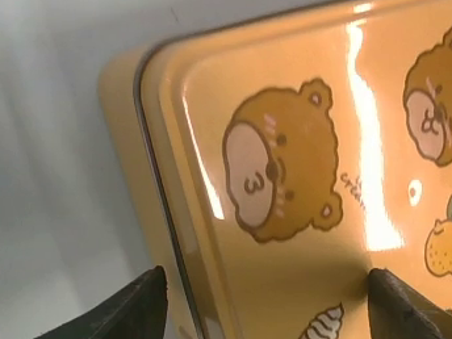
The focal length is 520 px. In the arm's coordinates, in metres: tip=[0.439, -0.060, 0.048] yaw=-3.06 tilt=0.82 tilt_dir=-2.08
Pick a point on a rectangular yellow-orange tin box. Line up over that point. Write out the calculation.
Rectangular yellow-orange tin box: pixel (312, 147)
Spot straight below the gripper: (264, 281)
Gap right in the image ≈ 0.007 m
Gap up in the image ≈ 0.039 m
Image right, in the arm's axes = (cos(yaw), sin(yaw)) = (cos(-3.06), sin(-3.06)) = (-0.997, -0.082)
Image up, in the arm's axes = (-sin(yaw), cos(yaw)) = (0.082, -0.997)
Move = gap right × image right + gap up × image up = 0.007 × (-0.997, -0.082) + 0.039 × (0.082, -0.997) = (-0.004, -0.039) m
Goal = tip + move = (0.439, -0.060) + (-0.004, -0.039) = (0.435, -0.099) m
Length of the move = √((-0.004)² + (-0.039)²) = 0.039 m
Lined up before the move (within 0.02 m)? 0.039 ≥ 0.02, so no
